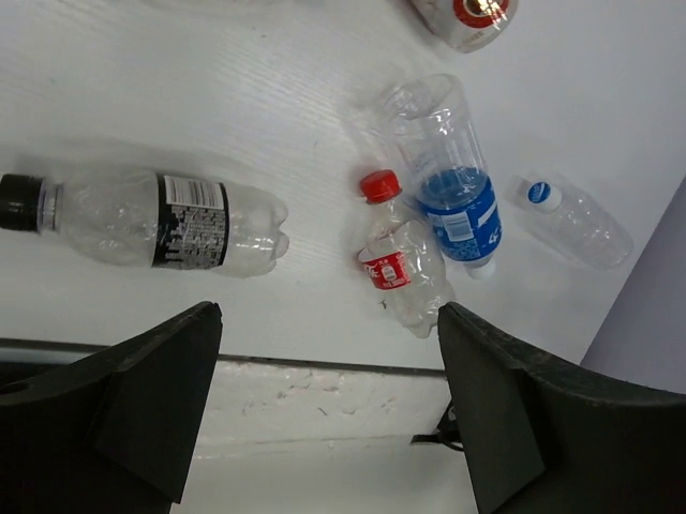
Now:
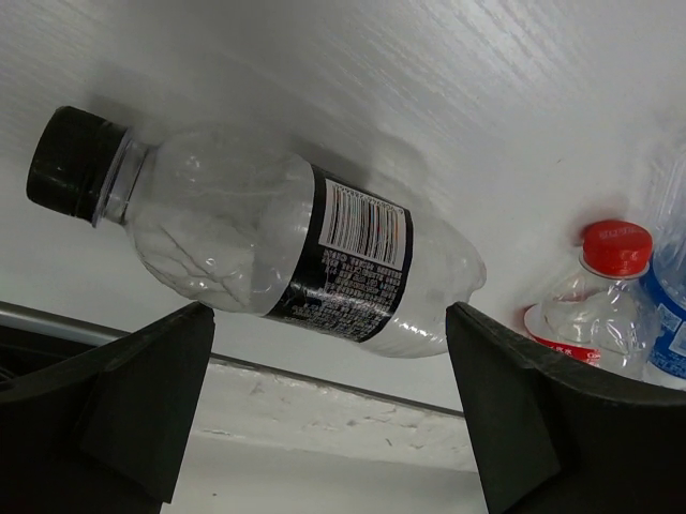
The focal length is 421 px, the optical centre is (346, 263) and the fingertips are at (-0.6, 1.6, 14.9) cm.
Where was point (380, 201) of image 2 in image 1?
[201, 180]
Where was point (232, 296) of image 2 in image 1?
[129, 247]
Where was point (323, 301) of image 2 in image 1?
[182, 235]
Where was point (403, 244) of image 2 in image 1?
[220, 197]
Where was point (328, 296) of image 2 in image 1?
[183, 232]
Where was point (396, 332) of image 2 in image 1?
[236, 251]
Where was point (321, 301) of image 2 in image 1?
[181, 235]
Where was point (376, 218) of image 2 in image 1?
[200, 188]
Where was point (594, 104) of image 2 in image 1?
[314, 107]
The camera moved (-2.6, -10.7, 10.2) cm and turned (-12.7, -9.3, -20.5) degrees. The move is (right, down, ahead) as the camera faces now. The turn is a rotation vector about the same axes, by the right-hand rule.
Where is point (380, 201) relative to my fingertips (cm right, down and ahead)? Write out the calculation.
Match in image 1: (201, 180)
Lens distortion: small
Without the rotation = (201, 180) rotated by (12.7, 9.3, 20.5) degrees = (321, 47)
Parallax in y = 47 - 201 = -154 px
Pixels from centre = 47 - 263 = -216 px
Depth = (focal length * move down - pixels from centre * move ahead) / parallax = (421 * (-10.7) - (-216) * 10.2) / (-154) = (-4504.7 - (-2203.2)) / (-154) = -2301.5 / (-154) = 14.9 cm
Right of the camera = (x - centre x) * depth / focal length = (380 - 346) * 14.9 / 421 = 1.2 cm
Down from the camera = (y - centre y) * depth / focal length = (201 - 263) * 14.9 / 421 = -2.2 cm
Offset = (right, down, depth) - fingertips = (1.2, -2.2, 14.9) - (-0.6, 1.6, 14.9) = (1.8, -3.8, 0.0) cm
Between the fingers? no
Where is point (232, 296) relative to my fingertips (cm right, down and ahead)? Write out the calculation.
Match in image 1: (129, 247)
Lens distortion: small
Without the rotation = (129, 247) rotated by (12.7, 9.3, 20.5) degrees = (235, 94)
Parallax in y = 94 - 296 = -202 px
Pixels from centre = 94 - 263 = -169 px
Depth = (focal length * move down - pixels from centre * move ahead) / parallax = (421 * (-10.7) - (-169) * 10.2) / (-202) = (-4504.7 - (-1723.8)) / (-202) = -2780.9 / (-202) = 13.8 cm
Right of the camera = (x - centre x) * depth / focal length = (232 - 346) * 13.8 / 421 = -3.7 cm
Down from the camera = (y - centre y) * depth / focal length = (296 - 263) * 13.8 / 421 = 1.1 cm
Offset = (right, down, depth) - fingertips = (-3.7, 1.1, 13.8) - (-0.6, 1.6, 14.9) = (-3.1, -0.5, -1.1) cm
Between the fingers? maybe
